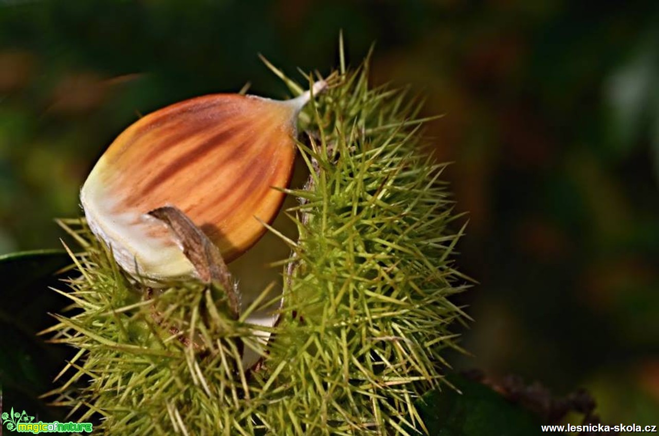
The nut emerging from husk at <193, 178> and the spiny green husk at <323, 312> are 2.4 cm apart.
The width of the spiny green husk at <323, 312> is 5.1 cm.
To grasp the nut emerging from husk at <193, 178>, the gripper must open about 2.1 cm.
